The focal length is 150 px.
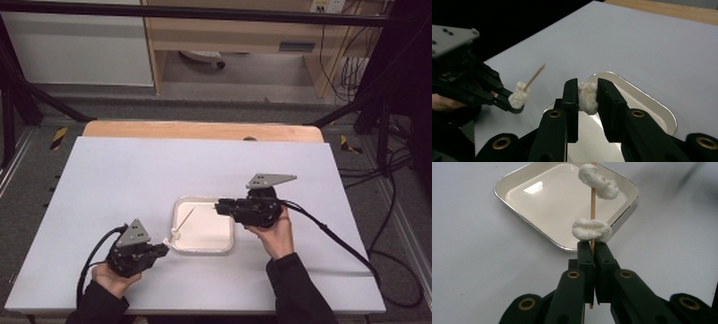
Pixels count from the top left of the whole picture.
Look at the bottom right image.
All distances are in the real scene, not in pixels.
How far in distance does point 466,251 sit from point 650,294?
6.64 inches

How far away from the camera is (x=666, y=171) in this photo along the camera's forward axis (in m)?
0.274

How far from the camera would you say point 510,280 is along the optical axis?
0.451 feet

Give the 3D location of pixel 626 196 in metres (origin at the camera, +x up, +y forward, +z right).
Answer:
(0.069, 0.216, 0.076)

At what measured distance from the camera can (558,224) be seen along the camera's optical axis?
17.7 centimetres

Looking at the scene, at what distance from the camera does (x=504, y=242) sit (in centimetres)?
15.9

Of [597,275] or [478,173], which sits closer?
[597,275]

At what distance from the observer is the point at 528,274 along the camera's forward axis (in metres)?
0.143

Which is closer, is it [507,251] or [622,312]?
[622,312]

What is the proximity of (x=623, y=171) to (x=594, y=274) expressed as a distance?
246 mm

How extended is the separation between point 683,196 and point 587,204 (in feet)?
0.535

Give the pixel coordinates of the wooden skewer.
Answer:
(593, 202)

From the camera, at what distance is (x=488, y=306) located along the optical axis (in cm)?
12.4

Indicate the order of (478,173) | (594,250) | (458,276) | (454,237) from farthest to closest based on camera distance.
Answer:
(478,173) → (454,237) → (458,276) → (594,250)

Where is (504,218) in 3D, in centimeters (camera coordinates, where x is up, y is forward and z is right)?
(3.0, 17.7, -8.6)

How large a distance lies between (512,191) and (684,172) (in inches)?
12.26

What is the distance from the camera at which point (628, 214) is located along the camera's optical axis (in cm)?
20.1

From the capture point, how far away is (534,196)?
0.650ft
